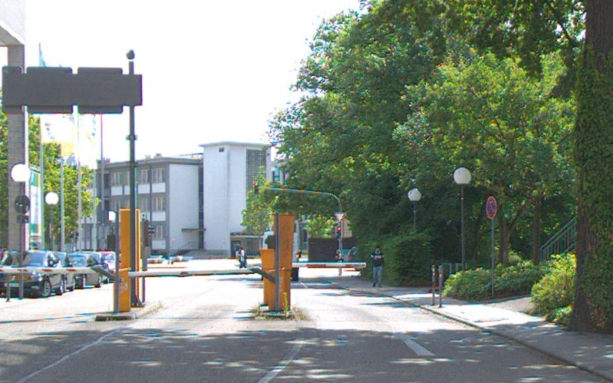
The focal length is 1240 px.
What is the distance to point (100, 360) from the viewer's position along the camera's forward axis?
1633 cm

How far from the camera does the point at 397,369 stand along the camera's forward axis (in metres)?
14.9

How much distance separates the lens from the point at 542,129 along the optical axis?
4150 centimetres

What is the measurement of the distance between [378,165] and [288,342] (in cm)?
5034

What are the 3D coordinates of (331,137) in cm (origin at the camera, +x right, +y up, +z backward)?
(142, 289, -6959)

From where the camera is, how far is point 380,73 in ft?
191

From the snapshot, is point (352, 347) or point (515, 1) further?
point (515, 1)

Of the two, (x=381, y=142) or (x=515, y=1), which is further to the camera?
(x=381, y=142)

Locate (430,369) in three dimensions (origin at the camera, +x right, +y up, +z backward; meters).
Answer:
(1.50, -2.06, -14.91)

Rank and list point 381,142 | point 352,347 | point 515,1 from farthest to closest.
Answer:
point 381,142, point 515,1, point 352,347

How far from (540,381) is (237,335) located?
312 inches

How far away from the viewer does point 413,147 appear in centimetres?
5322

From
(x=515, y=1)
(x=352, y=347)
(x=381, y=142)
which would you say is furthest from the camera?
(x=381, y=142)

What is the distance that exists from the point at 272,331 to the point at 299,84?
174ft

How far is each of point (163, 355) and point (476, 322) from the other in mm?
8819

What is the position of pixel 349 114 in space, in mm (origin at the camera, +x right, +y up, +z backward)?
(2442, 4102, -69990)

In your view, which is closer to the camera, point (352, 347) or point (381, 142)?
point (352, 347)

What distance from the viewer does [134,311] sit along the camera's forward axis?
26.7 meters

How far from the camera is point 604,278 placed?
20367 mm

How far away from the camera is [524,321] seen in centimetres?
2315

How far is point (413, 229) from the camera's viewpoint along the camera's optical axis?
170 feet

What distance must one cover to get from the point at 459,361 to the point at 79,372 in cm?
475

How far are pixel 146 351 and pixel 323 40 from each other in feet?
194
